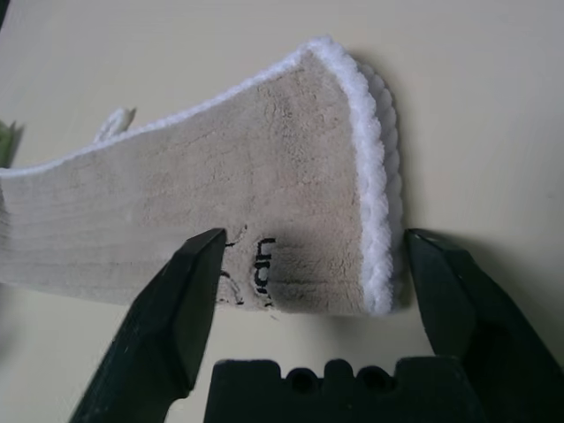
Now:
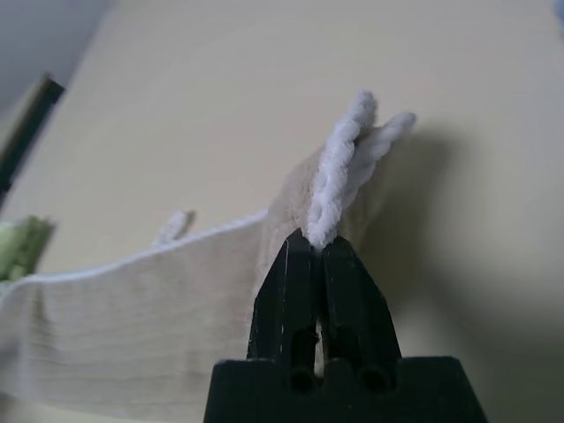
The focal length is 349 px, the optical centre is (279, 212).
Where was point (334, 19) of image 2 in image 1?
out of view
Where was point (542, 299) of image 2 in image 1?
[546, 108]
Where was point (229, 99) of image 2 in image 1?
out of view
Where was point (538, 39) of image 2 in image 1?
out of view
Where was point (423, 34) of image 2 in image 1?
out of view
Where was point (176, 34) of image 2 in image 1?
out of view
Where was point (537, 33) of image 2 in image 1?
out of view
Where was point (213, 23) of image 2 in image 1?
out of view
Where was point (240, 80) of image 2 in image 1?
out of view
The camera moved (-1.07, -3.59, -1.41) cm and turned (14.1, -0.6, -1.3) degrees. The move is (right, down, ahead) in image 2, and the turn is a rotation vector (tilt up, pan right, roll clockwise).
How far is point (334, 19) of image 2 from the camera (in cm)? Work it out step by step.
Match in image 1: out of view, so can't triangulate
Depth by eye ≈ 30.6 cm
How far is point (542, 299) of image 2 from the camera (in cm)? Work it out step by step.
Match in image 1: (546, 108)
Lens distortion: small
With the camera's turn undone = (546, 108) rotated by (-14.1, 0.6, 1.3) degrees = (543, 202)
Disparity in y = 202 - 299 = -97 px
Pixels from centre = 202 - 212 = -10 px
Depth = (focal length · move down - pixels from centre · move ahead) / disparity = (349 · (-3.59) - (-10) · (-1.41)) / (-97) = (-1252.91 - 14.1) / (-97) = -1267.01 / (-97) = 13.1 cm
